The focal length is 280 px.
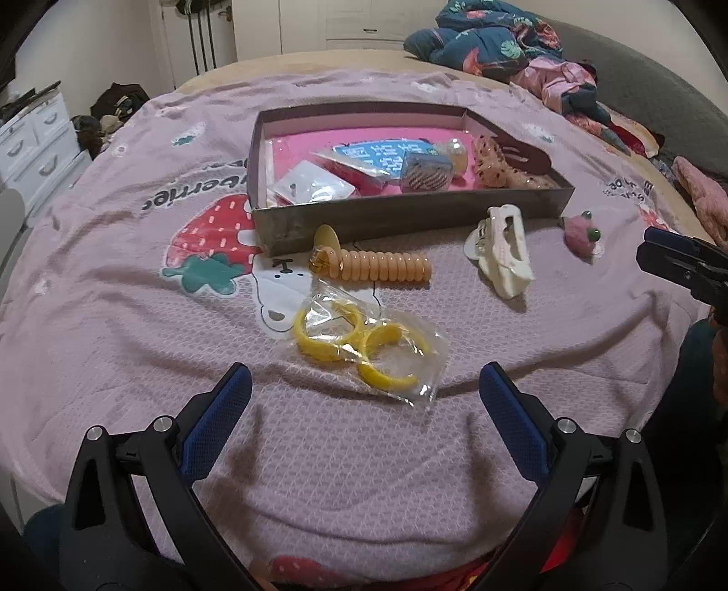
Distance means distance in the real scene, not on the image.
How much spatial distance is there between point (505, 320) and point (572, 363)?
2.31 inches

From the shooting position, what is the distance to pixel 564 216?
0.246 m

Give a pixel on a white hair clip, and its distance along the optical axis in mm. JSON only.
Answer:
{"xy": [500, 254], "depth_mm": 165}

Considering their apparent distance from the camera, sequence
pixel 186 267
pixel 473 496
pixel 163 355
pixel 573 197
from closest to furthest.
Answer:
pixel 473 496 → pixel 163 355 → pixel 186 267 → pixel 573 197

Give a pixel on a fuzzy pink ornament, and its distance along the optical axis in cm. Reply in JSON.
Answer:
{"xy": [582, 232], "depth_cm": 19.6}

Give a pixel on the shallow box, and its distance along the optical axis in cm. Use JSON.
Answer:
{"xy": [409, 209], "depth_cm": 18.4}

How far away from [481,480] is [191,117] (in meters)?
0.607

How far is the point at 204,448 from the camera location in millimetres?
65

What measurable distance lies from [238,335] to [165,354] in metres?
0.049

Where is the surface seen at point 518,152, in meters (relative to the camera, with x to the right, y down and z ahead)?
(0.174, -0.153, 0.251)

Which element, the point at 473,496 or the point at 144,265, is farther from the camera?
the point at 144,265

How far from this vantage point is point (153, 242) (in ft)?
0.619

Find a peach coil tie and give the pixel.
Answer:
(386, 267)

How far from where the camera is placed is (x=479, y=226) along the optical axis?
7.73 inches

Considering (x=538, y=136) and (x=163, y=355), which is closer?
(x=163, y=355)

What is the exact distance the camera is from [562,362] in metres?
0.141

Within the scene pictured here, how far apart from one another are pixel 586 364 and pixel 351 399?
0.161 m

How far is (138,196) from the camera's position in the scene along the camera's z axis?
22.7 centimetres

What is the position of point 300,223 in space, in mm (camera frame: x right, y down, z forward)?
(-39, -41, 169)

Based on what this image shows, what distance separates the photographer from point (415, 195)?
0.173m

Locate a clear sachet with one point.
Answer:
[313, 186]

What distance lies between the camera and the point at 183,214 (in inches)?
8.36
